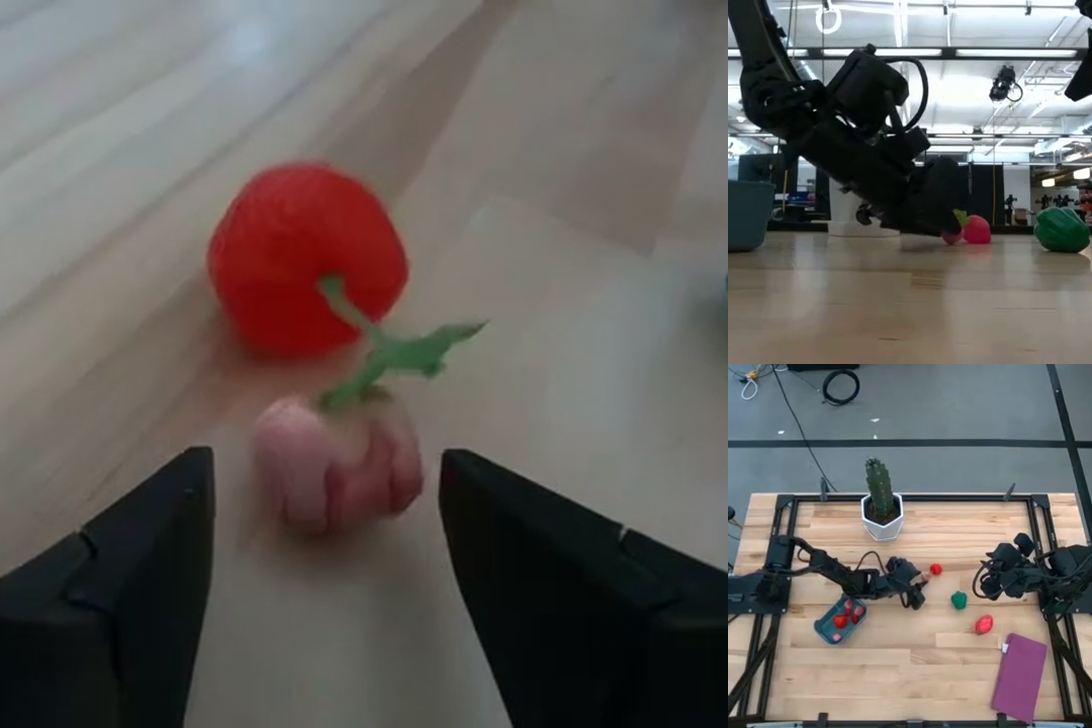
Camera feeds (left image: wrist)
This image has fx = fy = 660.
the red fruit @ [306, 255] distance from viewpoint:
12.1 cm
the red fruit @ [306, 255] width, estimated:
3.7 cm
